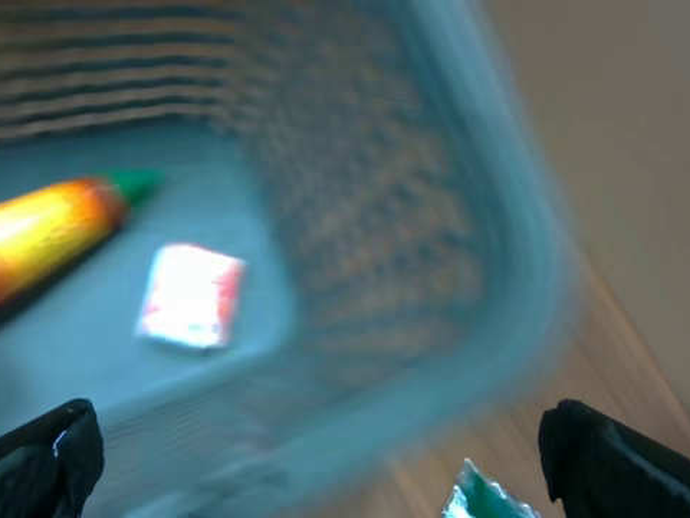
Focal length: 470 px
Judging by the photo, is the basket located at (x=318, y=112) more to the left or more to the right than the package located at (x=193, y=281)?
Right

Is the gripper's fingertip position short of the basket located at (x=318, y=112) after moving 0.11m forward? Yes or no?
Yes

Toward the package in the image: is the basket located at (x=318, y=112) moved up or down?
Down

